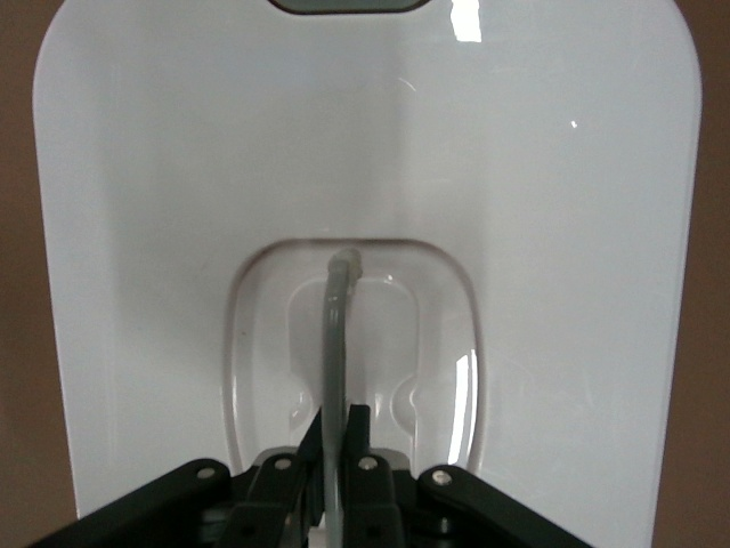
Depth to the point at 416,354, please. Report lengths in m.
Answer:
Somewhere near 0.185 metres.
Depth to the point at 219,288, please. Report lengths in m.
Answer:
Somewhere near 0.182 metres.
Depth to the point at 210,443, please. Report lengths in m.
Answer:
Somewhere near 0.198 metres.
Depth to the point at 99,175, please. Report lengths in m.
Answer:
Somewhere near 0.180 metres.
